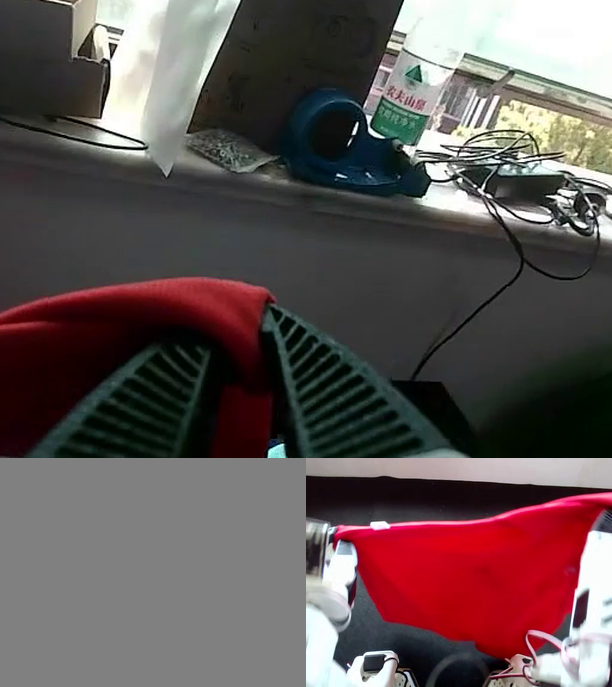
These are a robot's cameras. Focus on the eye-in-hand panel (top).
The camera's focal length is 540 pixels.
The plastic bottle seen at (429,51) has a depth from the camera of 55.5 centimeters.
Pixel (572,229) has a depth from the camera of 63.3 centimeters.
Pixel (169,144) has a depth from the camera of 44.7 centimeters.
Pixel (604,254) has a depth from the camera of 66.5 centimeters.
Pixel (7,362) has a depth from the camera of 12.2 centimeters.
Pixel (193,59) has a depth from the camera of 43.5 centimeters.
